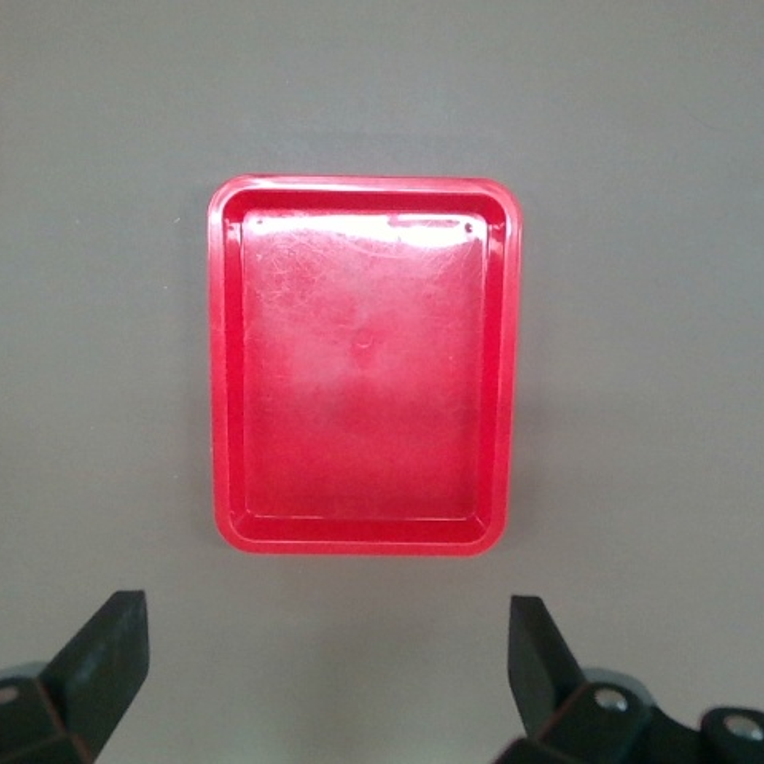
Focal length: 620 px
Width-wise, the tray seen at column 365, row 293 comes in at 26 centimetres.
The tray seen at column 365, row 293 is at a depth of 55 centimetres.
